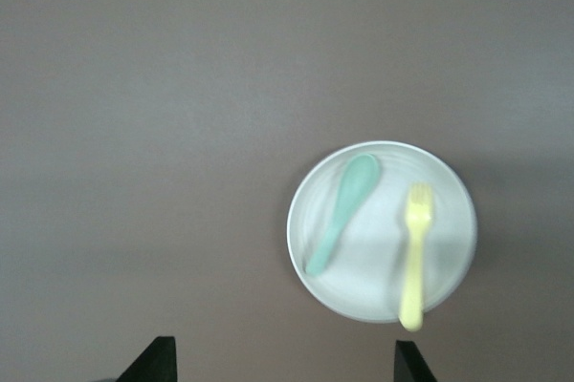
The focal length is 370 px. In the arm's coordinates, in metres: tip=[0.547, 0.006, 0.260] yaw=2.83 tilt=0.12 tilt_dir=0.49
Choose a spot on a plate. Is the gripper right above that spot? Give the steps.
Plate: pixel (383, 268)
Going straight down, the gripper lands at: (319, 235)
Offset right in the image ≈ 0.073 m
Offset up in the image ≈ -0.041 m
Image right, in the arm's axes = (cos(yaw), sin(yaw)) = (cos(2.83), sin(2.83)) = (-0.952, 0.307)
Image up, in the arm's axes = (-sin(yaw), cos(yaw)) = (-0.307, -0.952)
Move = offset right · image right + offset up · image up = 0.073 · (-0.952, 0.307) + (-0.041) · (-0.307, -0.952) = (-0.057, 0.061) m
Goal = tip + move = (0.547, 0.006) + (-0.057, 0.061) = (0.490, 0.067) m
Length of the move = √((-0.057)² + 0.061²) = 0.083 m
Lined up (within 0.02 m)? 0.083 ≥ 0.02, so no
